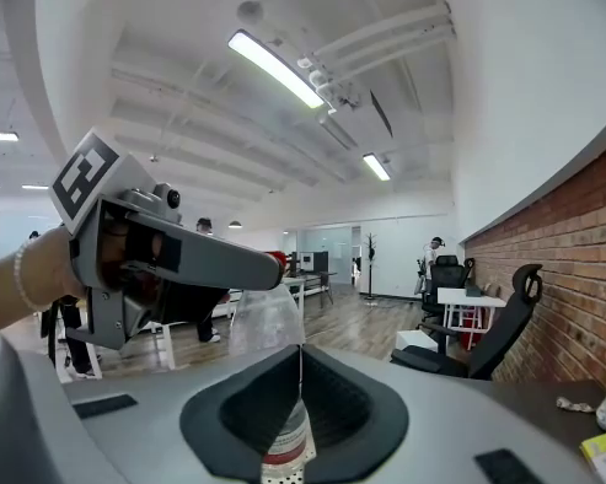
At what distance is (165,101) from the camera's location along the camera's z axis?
7.381 feet

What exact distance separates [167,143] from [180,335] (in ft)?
13.355

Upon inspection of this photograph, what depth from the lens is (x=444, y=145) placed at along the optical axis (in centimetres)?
276.8

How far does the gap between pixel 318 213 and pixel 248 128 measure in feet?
11.549

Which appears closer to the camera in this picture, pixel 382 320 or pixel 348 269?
pixel 382 320

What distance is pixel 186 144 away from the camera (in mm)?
3648

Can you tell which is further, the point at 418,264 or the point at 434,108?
the point at 418,264

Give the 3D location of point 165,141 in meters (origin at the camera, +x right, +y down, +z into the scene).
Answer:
(-3.083, -2.308, 3.370)

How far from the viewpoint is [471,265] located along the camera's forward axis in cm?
241.0

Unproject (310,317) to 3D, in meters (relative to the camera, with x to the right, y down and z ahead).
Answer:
(0.142, 1.430, 3.338)

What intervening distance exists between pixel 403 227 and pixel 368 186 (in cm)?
158.9

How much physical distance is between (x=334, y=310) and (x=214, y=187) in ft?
17.223

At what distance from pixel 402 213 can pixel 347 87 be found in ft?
11.391

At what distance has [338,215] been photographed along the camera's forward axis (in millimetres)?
5627

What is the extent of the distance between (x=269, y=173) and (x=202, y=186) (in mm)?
2230

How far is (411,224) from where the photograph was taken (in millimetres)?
4338

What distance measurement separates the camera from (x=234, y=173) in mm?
5050

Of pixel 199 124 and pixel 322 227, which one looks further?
pixel 322 227

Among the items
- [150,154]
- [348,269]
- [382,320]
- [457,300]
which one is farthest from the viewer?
[348,269]

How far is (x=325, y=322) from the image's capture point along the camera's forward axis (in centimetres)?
306.5

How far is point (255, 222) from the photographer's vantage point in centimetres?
596.6

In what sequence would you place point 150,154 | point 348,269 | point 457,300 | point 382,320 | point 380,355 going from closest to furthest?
point 457,300 → point 380,355 → point 382,320 → point 150,154 → point 348,269

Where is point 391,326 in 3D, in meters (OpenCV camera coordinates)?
(1.463, 1.370, 2.709)
